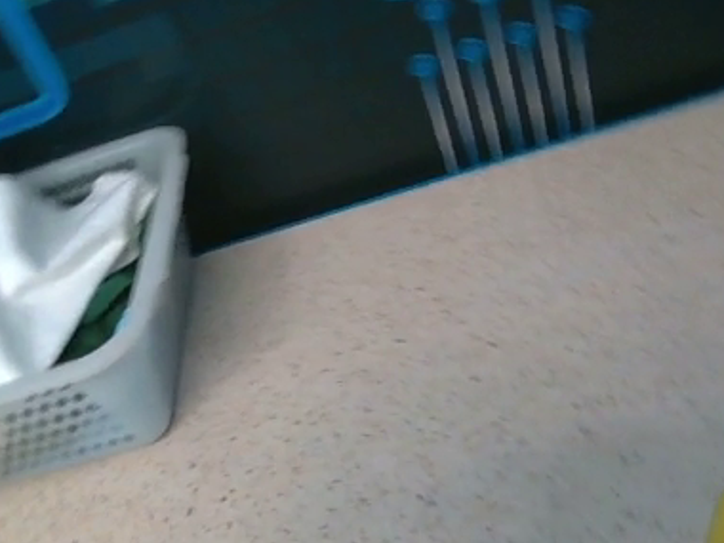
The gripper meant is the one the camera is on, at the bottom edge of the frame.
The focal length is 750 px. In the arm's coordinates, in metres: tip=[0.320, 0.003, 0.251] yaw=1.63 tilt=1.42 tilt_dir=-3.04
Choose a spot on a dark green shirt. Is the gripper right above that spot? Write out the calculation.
Dark green shirt: pixel (103, 303)
Spot straight below the gripper: below the image
Offset right in the image ≈ -0.205 m
Offset up in the image ≈ 0.309 m
Image right, in the arm's axes = (cos(yaw), sin(yaw)) = (cos(1.63), sin(1.63)) = (-0.059, 0.998)
Image up, in the arm's axes = (-sin(yaw), cos(yaw)) = (-0.998, -0.059)
Move = offset right · image right + offset up · image up = -0.205 · (-0.059, 0.998) + 0.309 · (-0.998, -0.059) = (-0.296, -0.223) m
New position = tip + move = (0.320, 0.003) + (-0.296, -0.223) = (0.024, -0.220) m
Distance to move = √((-0.296)² + (-0.223)²) = 0.371 m
Lined up (within 0.02 m)? 0.371 ≥ 0.02, so no
